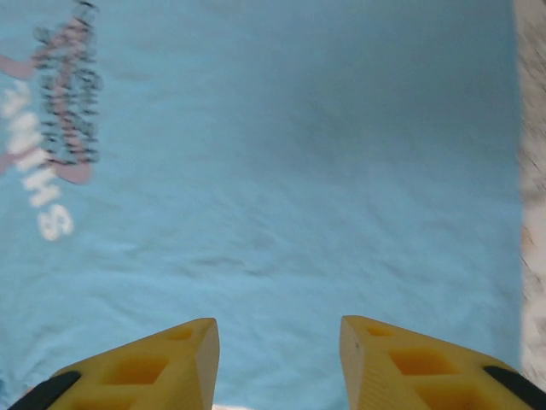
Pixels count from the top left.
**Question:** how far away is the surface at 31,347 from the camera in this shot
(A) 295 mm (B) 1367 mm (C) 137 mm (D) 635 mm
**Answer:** (A) 295 mm

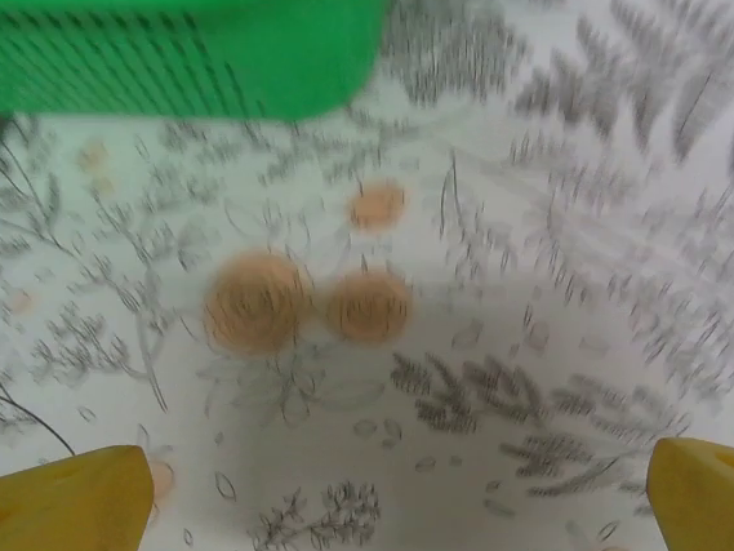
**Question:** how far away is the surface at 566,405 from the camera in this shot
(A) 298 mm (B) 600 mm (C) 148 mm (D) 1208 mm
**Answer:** (C) 148 mm

